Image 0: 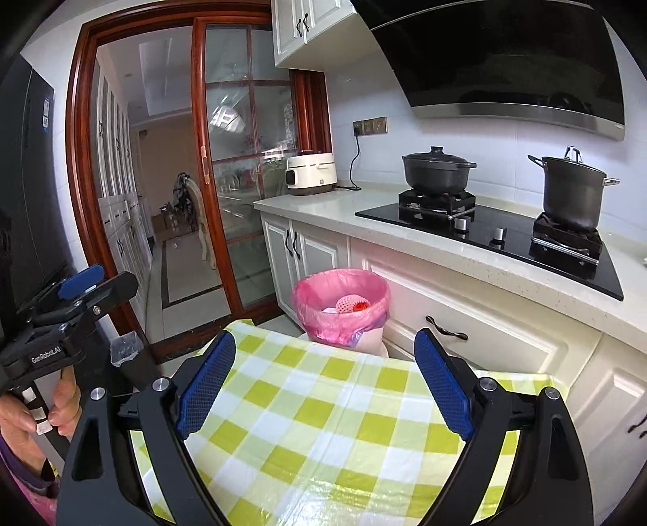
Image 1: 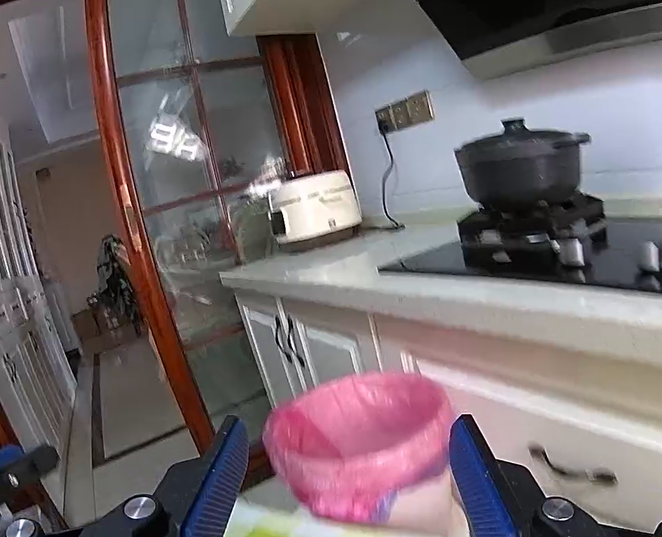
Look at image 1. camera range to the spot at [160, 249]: 55.8 inches
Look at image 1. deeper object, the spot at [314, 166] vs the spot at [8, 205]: the spot at [8, 205]
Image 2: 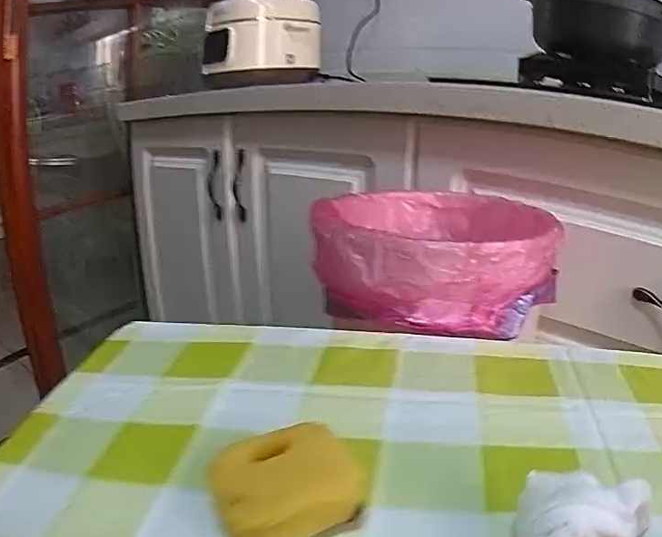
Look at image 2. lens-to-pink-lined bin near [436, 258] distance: 17.5 inches
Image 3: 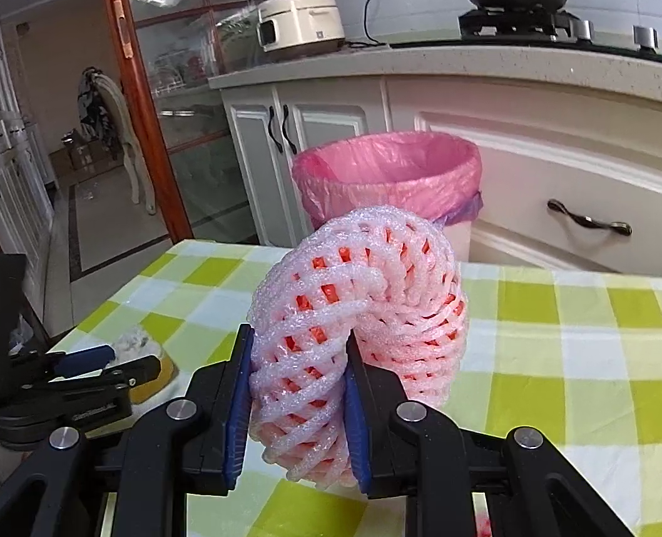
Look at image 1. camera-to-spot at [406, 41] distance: 46.7 inches
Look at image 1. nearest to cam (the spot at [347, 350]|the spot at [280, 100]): the spot at [347, 350]
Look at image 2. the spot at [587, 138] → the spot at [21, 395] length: 67.5 inches
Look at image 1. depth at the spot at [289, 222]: 51.6 inches
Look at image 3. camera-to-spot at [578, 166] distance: 16.0 inches
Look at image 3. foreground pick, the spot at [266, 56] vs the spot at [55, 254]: the spot at [266, 56]
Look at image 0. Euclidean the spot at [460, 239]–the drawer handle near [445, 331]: 8.7 inches
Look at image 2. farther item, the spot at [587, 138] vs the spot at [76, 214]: the spot at [76, 214]
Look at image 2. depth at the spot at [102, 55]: 50.4 inches
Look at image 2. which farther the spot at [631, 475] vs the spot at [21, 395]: the spot at [21, 395]
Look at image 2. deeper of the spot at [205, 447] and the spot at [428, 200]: the spot at [428, 200]
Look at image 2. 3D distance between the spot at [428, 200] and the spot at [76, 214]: 40.0 inches
